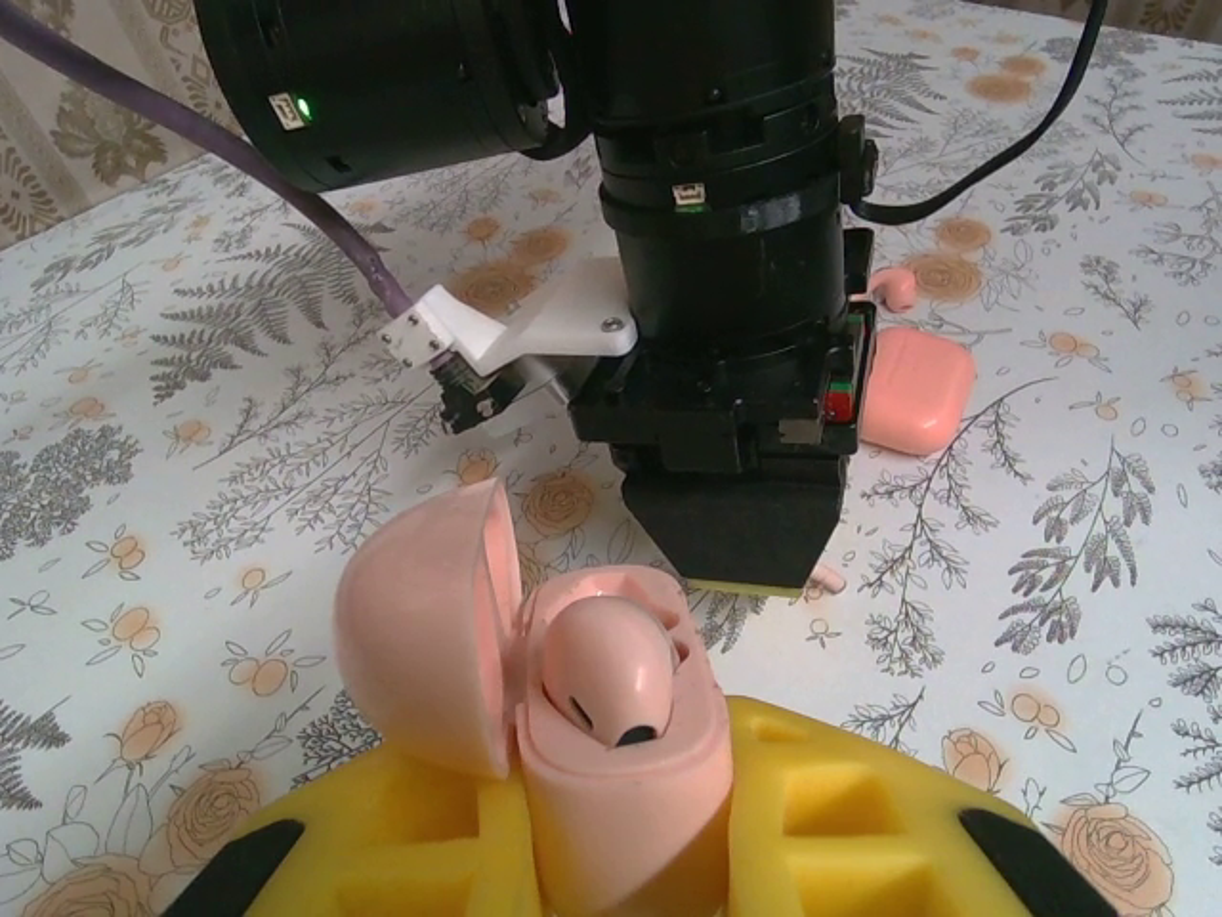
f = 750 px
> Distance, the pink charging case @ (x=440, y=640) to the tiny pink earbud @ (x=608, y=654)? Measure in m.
I get 0.015 m.
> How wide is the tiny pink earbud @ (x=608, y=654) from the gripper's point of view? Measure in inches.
I'd put it at 0.5 in.
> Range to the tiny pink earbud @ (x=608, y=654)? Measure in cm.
Its depth is about 6.7 cm.
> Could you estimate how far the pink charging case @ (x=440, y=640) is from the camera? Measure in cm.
The pink charging case @ (x=440, y=640) sits about 6.2 cm away.
